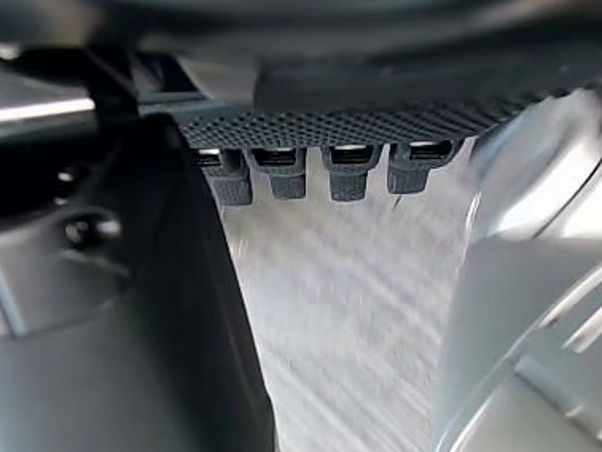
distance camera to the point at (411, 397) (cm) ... 63.5
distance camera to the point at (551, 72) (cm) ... 6.0
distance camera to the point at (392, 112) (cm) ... 8.4
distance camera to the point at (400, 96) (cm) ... 6.5
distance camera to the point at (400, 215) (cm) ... 62.9
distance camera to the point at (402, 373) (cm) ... 63.8
